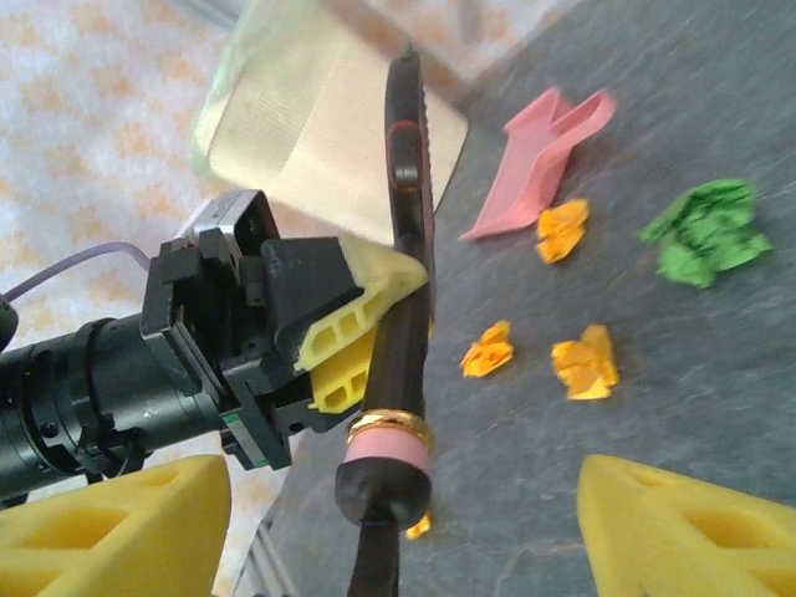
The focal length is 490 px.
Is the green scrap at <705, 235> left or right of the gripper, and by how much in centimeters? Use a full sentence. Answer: The lateral offset of the green scrap at <705, 235> from the gripper fingertips is 15.6 centimeters to the right.
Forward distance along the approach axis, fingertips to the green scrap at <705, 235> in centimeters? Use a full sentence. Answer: The remaining forward travel before the fingers are even with the green scrap at <705, 235> is 16.9 centimeters.
